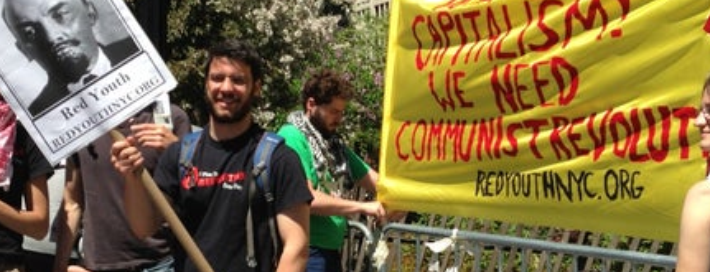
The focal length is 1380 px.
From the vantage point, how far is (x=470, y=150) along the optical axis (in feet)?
19.9

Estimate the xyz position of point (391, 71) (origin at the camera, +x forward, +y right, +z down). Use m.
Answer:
(6.61, 0.17, -0.31)

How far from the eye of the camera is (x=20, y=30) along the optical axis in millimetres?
4742

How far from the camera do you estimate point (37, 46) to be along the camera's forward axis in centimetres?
474

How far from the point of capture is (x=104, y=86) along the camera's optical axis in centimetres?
472

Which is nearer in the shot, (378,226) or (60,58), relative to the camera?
(60,58)

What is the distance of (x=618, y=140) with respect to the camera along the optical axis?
17.1 feet

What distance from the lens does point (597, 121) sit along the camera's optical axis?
5346 millimetres

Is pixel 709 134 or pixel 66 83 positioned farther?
pixel 66 83

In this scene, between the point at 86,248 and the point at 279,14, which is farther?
the point at 279,14

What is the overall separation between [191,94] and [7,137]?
2212 cm

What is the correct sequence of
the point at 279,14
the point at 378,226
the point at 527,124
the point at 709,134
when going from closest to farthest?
1. the point at 709,134
2. the point at 527,124
3. the point at 378,226
4. the point at 279,14

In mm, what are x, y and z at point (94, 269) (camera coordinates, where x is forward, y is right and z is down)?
(6332, -1197, 614)

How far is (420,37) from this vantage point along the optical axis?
252 inches

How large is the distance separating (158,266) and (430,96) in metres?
1.47

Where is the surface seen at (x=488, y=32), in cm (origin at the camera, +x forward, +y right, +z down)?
(594, 57, -44)

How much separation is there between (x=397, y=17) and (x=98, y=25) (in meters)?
2.14

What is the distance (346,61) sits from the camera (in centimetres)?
3672

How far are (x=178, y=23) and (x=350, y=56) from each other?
597 inches

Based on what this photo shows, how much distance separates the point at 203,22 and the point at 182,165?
75.4 ft

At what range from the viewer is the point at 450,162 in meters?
6.19

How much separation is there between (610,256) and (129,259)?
2.21m

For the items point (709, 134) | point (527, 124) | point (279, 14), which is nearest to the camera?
point (709, 134)
